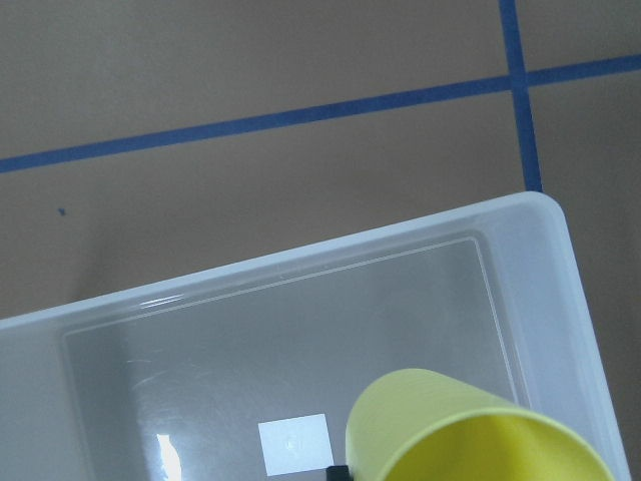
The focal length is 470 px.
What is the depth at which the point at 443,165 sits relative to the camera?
0.297 m

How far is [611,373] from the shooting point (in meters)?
0.284

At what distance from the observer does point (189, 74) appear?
317 mm

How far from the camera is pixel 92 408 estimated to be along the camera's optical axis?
1.054 feet

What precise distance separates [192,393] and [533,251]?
230 millimetres

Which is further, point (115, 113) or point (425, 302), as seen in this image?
point (115, 113)

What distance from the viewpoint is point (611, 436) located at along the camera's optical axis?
0.197 m

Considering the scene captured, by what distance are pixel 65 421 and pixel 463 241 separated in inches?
11.68

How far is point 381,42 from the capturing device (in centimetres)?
30.2

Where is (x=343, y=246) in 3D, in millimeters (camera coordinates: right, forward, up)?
(9, 201, -1)

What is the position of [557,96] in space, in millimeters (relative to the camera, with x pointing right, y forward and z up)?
(147, 289, 91)

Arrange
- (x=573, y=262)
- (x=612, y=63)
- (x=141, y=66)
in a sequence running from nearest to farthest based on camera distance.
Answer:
(x=573, y=262)
(x=612, y=63)
(x=141, y=66)

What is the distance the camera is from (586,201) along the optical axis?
28.7 centimetres

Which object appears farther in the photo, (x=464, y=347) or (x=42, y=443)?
(x=42, y=443)

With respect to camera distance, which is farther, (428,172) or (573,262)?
(428,172)

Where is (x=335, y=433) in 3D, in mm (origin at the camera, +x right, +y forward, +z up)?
(9, 301, -123)

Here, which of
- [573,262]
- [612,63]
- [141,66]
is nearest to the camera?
[573,262]

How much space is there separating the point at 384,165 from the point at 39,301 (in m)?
0.258

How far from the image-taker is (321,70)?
306 millimetres

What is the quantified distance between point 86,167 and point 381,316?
0.227 m

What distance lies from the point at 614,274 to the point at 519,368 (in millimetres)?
82

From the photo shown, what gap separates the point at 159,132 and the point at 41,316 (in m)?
0.152

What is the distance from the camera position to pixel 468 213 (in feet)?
0.636
